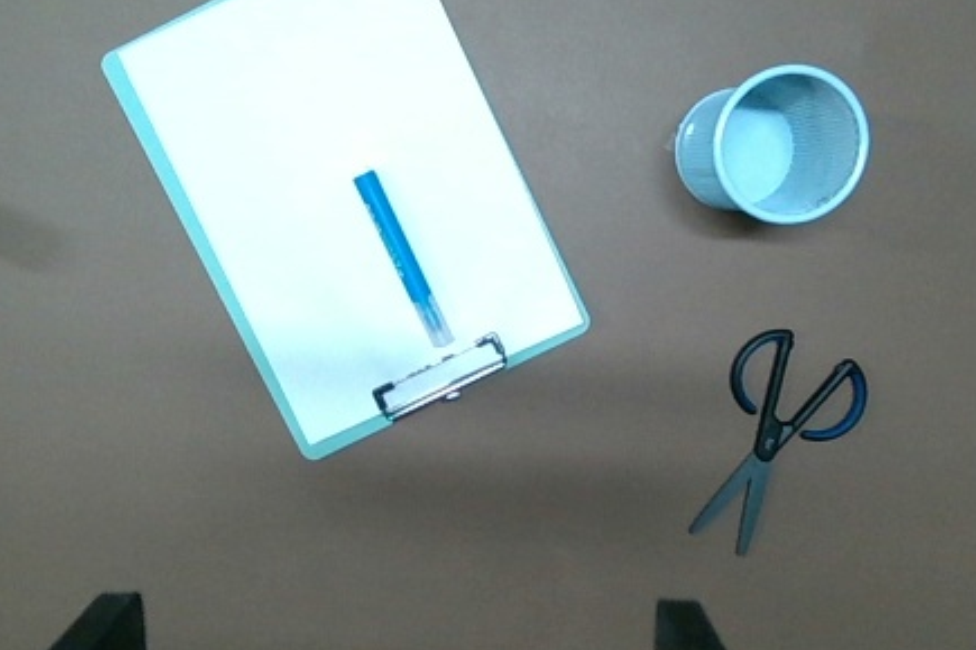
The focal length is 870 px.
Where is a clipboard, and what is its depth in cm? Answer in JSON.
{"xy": [279, 99], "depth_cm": 58.2}
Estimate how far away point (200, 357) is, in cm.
60.2
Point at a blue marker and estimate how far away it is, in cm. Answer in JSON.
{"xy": [396, 256], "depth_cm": 58.3}
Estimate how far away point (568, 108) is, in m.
0.585
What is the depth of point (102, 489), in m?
0.612
